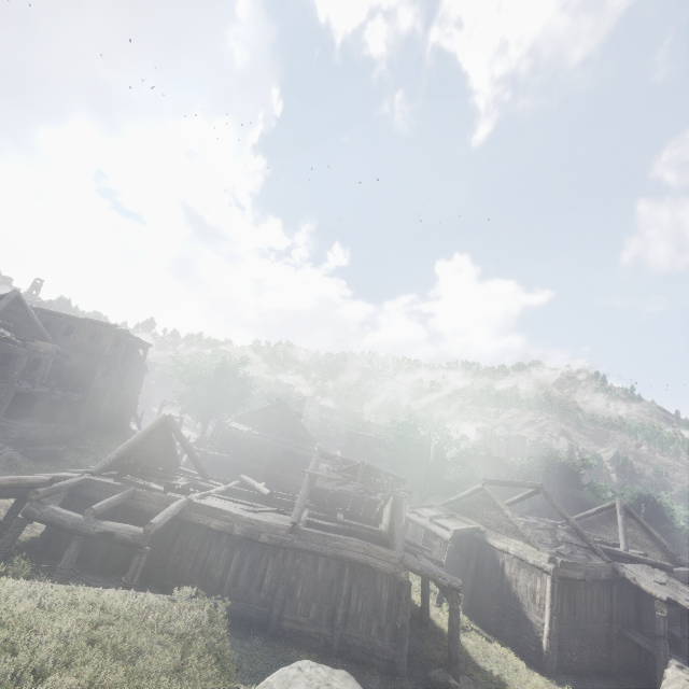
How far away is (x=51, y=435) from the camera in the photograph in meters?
24.2

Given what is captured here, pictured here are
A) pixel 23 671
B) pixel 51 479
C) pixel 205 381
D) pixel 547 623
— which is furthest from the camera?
pixel 205 381

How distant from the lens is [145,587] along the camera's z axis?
1300 centimetres

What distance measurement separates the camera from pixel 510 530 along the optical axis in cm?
1980

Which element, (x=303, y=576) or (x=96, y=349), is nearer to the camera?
(x=303, y=576)

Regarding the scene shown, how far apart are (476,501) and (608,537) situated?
14025 millimetres

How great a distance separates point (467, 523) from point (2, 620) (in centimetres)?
2288

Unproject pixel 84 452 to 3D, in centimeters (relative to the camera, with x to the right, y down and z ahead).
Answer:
(-1947, 810, 2580)

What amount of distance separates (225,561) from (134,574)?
3.30 meters

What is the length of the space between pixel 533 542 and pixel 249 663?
1519 centimetres

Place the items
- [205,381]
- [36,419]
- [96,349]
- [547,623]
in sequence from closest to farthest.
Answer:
1. [547,623]
2. [36,419]
3. [96,349]
4. [205,381]

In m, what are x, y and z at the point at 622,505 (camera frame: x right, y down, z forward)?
(21.37, 12.36, 26.45)

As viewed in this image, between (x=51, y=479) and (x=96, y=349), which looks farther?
(x=96, y=349)

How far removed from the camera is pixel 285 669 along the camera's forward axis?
959 cm

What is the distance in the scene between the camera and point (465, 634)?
17.3m

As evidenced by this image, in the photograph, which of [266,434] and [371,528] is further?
[266,434]

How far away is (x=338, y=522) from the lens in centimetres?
1817

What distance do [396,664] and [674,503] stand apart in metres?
40.6

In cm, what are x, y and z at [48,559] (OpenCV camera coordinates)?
(-1120, 814, 1305)

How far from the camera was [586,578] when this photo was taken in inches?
706

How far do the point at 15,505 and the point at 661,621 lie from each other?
30.1m

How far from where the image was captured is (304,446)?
3216 centimetres

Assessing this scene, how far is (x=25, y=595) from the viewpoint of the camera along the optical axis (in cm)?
596
